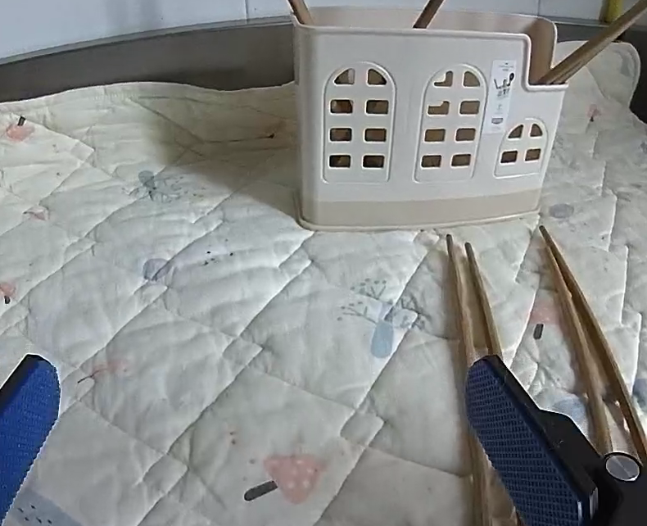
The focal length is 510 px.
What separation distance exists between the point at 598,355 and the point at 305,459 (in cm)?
17.7

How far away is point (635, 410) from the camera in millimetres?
225

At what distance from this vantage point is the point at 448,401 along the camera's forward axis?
24.2 centimetres

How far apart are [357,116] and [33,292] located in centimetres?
23.7

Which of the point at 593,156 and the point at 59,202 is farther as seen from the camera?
the point at 593,156

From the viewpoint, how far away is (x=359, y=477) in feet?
0.686

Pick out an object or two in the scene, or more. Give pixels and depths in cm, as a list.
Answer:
- cream quilted mat (176, 343): 26.5 cm

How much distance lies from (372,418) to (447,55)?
20.8cm

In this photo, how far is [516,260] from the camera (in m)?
0.328

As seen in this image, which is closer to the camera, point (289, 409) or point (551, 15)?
point (289, 409)

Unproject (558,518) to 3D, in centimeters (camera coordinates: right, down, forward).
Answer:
(4.1, 4.4, 7.1)

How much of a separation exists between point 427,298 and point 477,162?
10.4 centimetres

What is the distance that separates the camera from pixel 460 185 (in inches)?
13.47

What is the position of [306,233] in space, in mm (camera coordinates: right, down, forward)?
(-11, -20, 348)

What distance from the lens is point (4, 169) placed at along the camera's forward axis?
1.235ft

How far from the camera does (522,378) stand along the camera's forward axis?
25.3 centimetres

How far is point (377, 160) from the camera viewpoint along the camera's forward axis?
32.6 cm

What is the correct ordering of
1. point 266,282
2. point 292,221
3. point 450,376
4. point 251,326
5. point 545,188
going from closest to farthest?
point 450,376 < point 251,326 < point 266,282 < point 292,221 < point 545,188
